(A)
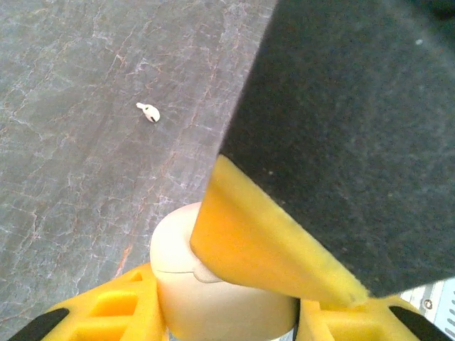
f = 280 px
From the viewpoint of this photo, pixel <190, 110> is 34.3 cm away.
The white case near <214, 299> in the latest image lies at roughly 7.5 cm from the camera.
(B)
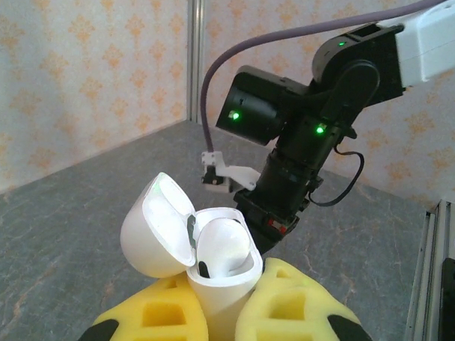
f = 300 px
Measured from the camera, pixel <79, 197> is 58.0 cm away.
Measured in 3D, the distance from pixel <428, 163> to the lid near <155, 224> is 76.2 cm.
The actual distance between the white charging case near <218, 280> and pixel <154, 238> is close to 2.0 cm.
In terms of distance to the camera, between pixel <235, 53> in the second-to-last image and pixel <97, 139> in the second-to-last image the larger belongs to pixel <235, 53> in the second-to-last image.
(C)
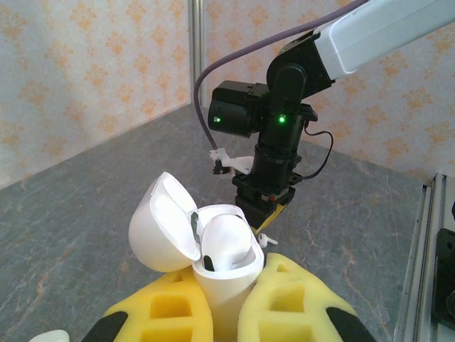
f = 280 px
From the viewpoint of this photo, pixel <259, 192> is 38.3 cm away.
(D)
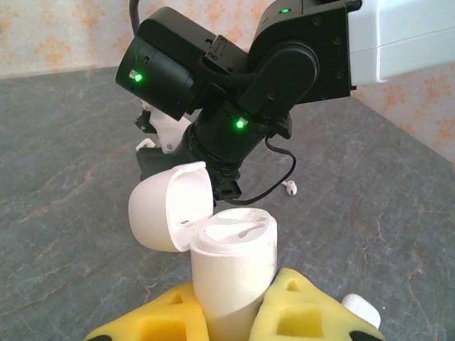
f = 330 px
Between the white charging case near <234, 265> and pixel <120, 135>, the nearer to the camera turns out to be the white charging case near <234, 265>.
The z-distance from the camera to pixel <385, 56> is 19.9 cm.
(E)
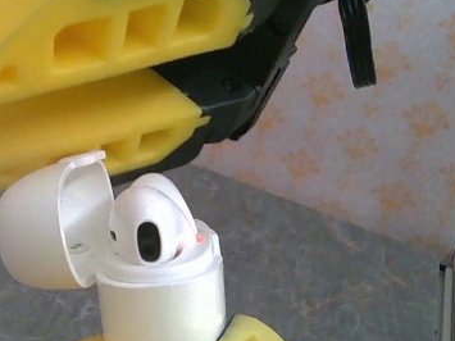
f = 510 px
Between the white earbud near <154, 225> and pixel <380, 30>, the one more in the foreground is the white earbud near <154, 225>.
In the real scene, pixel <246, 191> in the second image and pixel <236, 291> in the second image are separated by 26.4 cm, point to point.
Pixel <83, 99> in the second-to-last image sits 55.7 cm from the camera.
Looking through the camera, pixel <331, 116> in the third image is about 75.1 cm away.
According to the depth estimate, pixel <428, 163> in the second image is 66.9 cm from the camera.
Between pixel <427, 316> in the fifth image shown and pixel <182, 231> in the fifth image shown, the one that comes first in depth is pixel <182, 231> in the fifth image shown.
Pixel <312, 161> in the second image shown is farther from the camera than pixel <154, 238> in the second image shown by 23.7 cm.
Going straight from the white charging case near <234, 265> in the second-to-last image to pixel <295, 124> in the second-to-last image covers 59.9 cm.
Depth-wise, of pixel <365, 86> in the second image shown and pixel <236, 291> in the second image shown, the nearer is pixel <236, 291> in the second image shown.
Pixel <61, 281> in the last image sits 7.7 cm from the camera.
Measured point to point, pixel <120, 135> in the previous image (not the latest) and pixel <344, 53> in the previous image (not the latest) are 39.4 cm apart.
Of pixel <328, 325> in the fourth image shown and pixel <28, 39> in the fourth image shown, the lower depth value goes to pixel <328, 325> in the fourth image shown.
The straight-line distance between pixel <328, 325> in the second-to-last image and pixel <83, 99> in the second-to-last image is 58.3 cm.
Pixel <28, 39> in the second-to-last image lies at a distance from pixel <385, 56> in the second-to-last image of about 58.1 cm.
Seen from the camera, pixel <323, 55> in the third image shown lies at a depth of 29.3 cm.
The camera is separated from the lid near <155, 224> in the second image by 6.9 cm.
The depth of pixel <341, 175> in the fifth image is 78.8 cm.
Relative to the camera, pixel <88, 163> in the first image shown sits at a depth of 29.6 cm.
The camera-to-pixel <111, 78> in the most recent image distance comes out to 11.8 cm.
